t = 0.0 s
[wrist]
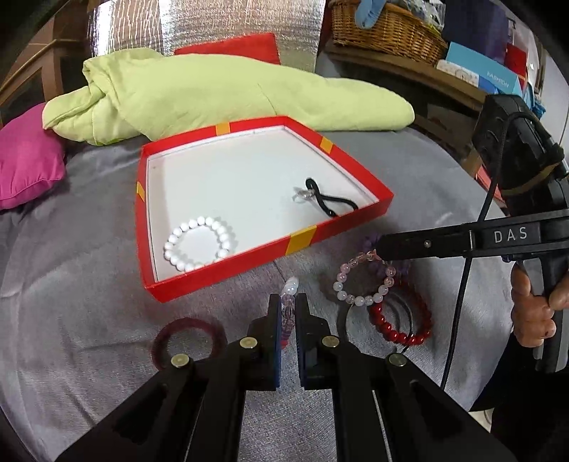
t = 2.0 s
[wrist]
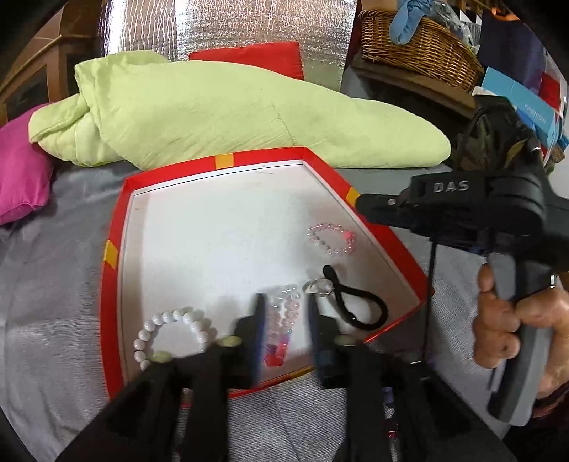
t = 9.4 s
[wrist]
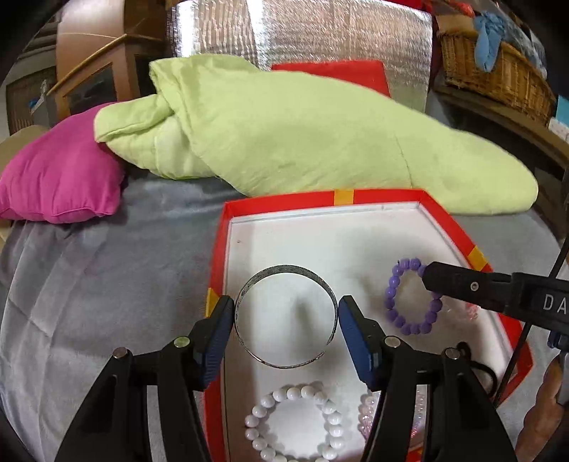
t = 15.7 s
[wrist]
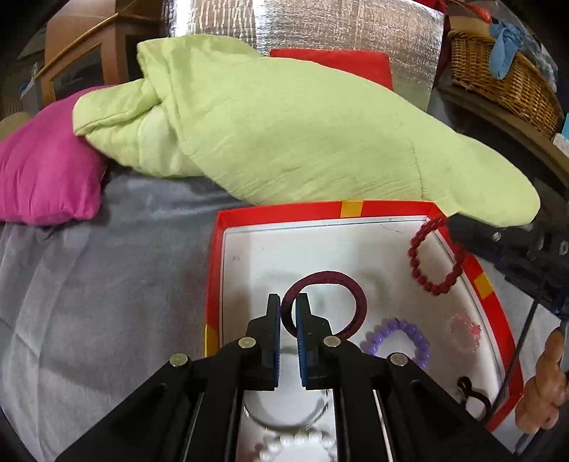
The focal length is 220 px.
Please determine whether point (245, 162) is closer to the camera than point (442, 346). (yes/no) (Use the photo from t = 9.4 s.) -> no
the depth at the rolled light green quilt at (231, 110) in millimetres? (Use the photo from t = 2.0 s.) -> That's 246 mm.
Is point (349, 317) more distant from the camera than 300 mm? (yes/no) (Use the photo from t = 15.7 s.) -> no
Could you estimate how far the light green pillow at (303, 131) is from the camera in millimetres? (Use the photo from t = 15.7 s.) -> Somewhere near 185 mm.
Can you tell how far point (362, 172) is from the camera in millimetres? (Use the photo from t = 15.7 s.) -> Maybe 214 mm.
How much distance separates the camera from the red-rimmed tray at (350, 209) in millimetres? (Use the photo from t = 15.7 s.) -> Close to 227 mm.
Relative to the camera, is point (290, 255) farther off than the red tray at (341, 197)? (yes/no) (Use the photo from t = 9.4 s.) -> no
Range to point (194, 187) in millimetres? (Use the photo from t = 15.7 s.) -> Maybe 259 mm.
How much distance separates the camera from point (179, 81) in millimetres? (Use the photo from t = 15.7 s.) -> The depth is 158 mm.
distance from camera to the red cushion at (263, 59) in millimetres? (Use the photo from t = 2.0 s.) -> 564 mm from the camera.
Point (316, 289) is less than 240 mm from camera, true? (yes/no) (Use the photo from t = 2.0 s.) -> yes
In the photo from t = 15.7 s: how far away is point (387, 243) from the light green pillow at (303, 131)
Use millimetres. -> That's roughly 142 mm.
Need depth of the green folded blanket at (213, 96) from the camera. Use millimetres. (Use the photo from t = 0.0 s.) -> I'd say 290 mm.
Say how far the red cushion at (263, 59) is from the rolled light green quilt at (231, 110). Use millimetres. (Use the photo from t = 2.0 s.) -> Straight line: 575 mm.
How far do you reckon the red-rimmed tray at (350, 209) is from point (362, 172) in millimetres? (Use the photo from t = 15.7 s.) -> Roughly 42 mm in a straight line.
